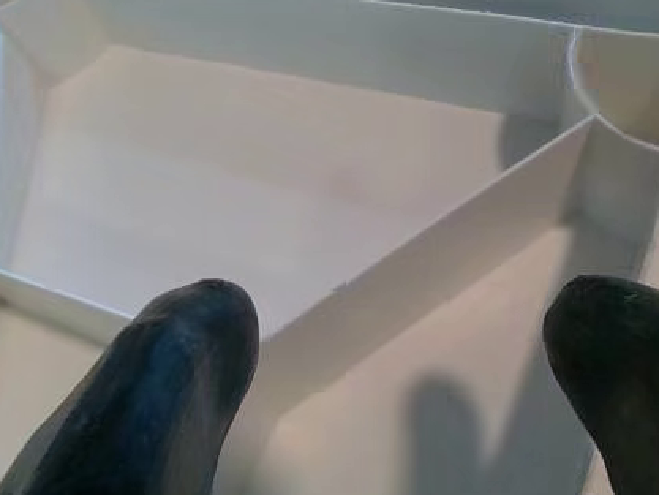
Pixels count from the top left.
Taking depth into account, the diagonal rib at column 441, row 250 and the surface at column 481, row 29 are 6.7cm apart.
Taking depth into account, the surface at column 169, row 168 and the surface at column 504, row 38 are 10.1cm apart.
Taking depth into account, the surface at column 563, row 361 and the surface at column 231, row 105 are 14.0cm apart.
